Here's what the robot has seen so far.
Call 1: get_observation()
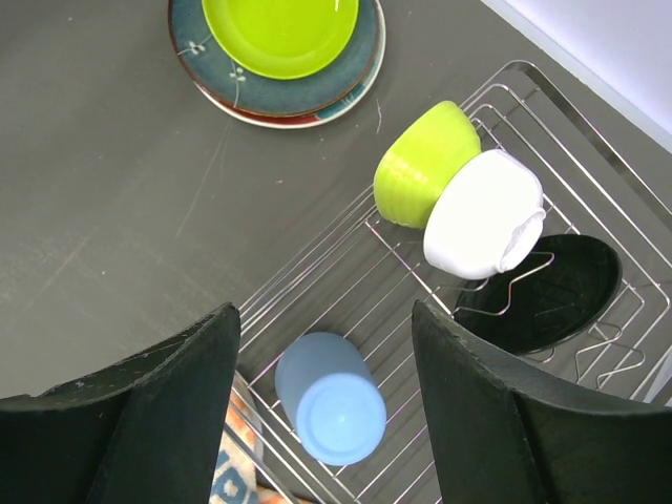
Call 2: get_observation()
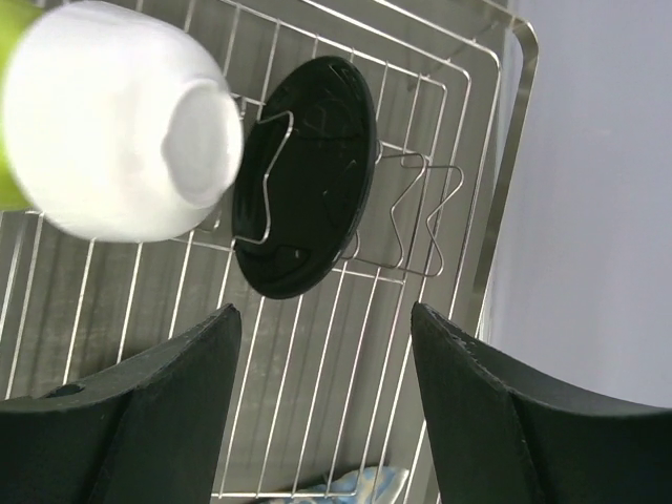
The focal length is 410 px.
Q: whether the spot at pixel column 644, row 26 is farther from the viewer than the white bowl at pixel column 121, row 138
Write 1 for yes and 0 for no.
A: 1
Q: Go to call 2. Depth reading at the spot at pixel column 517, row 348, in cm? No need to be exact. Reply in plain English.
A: It's roughly 43 cm from the lens.
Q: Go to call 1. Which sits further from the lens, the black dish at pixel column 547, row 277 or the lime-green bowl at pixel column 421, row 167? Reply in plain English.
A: The black dish is the farther one.
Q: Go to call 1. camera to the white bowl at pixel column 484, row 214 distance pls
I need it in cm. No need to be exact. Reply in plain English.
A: Looks like 30 cm.
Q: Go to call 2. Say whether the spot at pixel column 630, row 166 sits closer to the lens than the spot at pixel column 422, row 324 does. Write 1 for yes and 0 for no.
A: 0
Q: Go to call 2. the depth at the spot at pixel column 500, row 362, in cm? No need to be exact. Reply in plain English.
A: About 9 cm.
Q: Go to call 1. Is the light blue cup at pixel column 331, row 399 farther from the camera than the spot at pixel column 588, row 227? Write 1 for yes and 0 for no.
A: 0
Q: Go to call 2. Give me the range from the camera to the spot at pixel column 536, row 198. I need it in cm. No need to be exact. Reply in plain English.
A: Roughly 41 cm.
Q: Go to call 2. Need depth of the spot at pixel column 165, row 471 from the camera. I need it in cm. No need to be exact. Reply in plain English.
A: Roughly 8 cm from the viewpoint.
